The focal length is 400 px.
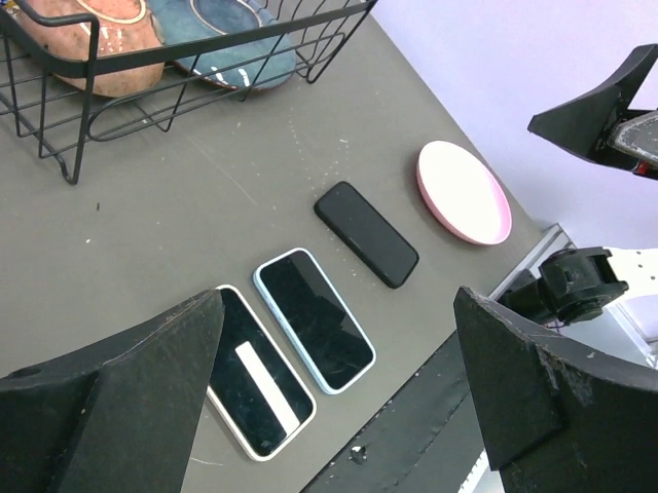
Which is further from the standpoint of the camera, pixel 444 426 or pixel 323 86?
pixel 323 86

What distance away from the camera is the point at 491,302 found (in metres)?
0.126

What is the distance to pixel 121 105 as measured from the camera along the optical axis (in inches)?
16.95

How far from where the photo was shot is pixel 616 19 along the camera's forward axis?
2.057 ft

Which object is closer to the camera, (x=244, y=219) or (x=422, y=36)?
(x=244, y=219)

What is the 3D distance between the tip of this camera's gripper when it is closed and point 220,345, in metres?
0.241

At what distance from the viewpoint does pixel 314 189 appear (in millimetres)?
522

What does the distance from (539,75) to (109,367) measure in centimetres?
84.5

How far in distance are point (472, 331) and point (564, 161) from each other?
2.520 ft

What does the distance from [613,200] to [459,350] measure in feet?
1.551

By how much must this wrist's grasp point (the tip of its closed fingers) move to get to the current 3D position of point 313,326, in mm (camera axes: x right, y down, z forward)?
(-23, 62, 265)

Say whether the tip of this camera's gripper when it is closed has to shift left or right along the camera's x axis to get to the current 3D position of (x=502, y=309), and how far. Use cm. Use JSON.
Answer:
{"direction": "right", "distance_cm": 4.8}

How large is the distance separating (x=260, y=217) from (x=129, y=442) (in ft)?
1.261

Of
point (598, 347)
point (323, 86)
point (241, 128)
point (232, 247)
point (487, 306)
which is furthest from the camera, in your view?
point (598, 347)

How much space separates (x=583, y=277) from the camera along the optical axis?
49.0 centimetres

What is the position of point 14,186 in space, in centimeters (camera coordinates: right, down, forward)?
(-27.6, -5.3, 34.3)

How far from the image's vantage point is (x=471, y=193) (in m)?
0.694

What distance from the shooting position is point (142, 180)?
40.6 cm

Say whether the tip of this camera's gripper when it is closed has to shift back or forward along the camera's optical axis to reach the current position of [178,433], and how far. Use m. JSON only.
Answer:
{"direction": "back", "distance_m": 0.040}

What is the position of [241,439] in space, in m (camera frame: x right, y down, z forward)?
(-0.078, 0.162, 0.336)

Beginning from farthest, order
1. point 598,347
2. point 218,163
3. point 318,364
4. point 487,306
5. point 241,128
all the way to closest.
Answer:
point 598,347, point 241,128, point 218,163, point 318,364, point 487,306

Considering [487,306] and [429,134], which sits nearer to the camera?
[487,306]

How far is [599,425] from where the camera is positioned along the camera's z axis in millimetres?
66

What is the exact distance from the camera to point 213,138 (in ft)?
1.568

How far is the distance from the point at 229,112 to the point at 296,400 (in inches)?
14.09

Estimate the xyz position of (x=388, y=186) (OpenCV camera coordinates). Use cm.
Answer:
(8.1, -9.1, 60.3)

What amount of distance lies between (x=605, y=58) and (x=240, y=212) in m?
0.651
